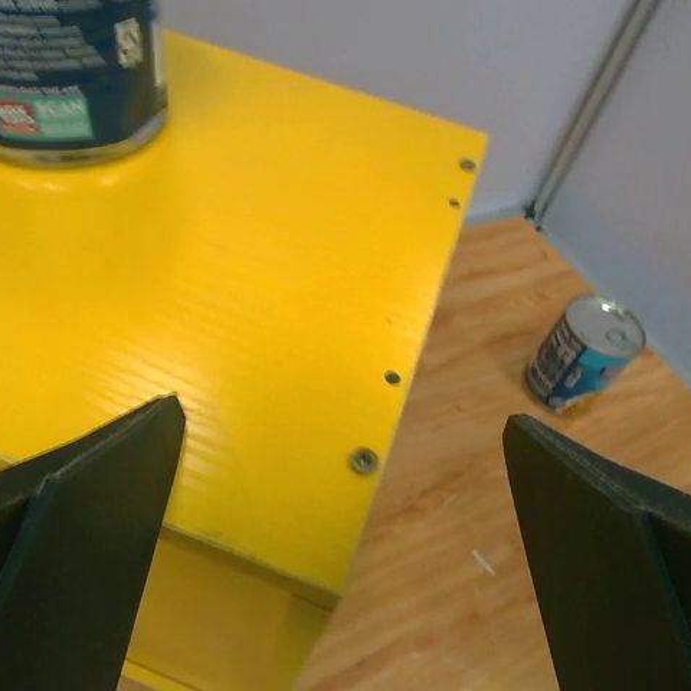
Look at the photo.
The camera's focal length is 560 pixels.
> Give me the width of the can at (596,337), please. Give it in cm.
Looks like 8.0 centimetres.
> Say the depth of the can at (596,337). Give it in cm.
Roughly 55.7 centimetres.
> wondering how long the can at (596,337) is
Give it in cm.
About 12.8 centimetres, I think.
